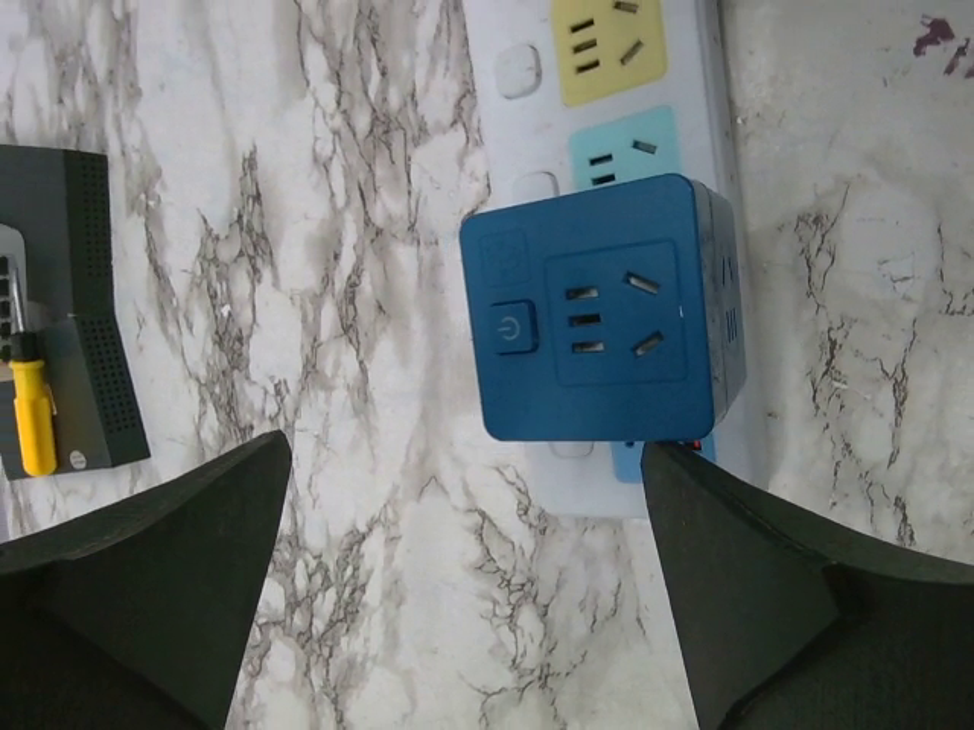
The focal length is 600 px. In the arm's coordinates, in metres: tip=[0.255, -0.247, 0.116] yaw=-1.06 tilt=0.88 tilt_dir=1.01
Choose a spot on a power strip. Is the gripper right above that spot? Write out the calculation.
Power strip: at (518, 145)
Spot straight below the gripper: (484, 439)
Gap right in the picture ≈ -0.020 m (measured in the arm's xy plane; from this camera angle, the point appears right of the landing spot)
Gap up in the picture ≈ 0.088 m
Picture right, in the arm's axes = (cos(yaw), sin(yaw)) = (cos(-1.06), sin(-1.06)) = (0.489, -0.872)
Picture up, in the arm's axes = (-sin(yaw), cos(yaw)) = (0.872, 0.489)
Move = gap right · picture right + gap up · picture up = -0.020 · (0.489, -0.872) + 0.088 · (0.872, 0.489) = (0.067, 0.060) m
Target = tip + move = (0.255, -0.247) + (0.067, 0.060) = (0.322, -0.187) m
Distance to move = √(0.067² + 0.060²) = 0.090 m
Lined up (within 0.02 m)? 0.090 ≥ 0.02, so no
